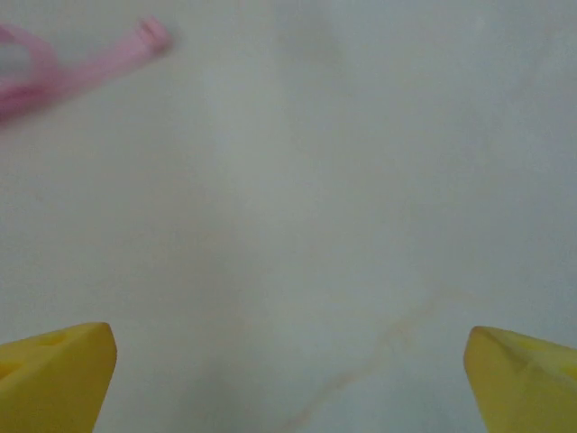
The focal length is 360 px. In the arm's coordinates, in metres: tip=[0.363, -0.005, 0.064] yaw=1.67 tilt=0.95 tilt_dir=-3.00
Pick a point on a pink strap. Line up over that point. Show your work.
Pink strap: at (50, 81)
Spot straight below the gripper: (297, 362)
Offset right in the image ≈ -0.156 m
Offset up in the image ≈ 0.164 m
Image right, in the arm's axes = (cos(yaw), sin(yaw)) = (cos(1.67), sin(1.67)) = (-0.099, 0.995)
Image up, in the arm's axes = (-sin(yaw), cos(yaw)) = (-0.995, -0.099)
Move = offset right * image right + offset up * image up = -0.156 * (-0.099, 0.995) + 0.164 * (-0.995, -0.099) = (-0.148, -0.171) m
New position = tip + move = (0.363, -0.005) + (-0.148, -0.171) = (0.215, -0.176) m
Distance to move = sqrt((-0.148)^2 + (-0.171)^2) = 0.226 m
Lined up before moving (within 0.02 m)? 0.226 >= 0.02, so no
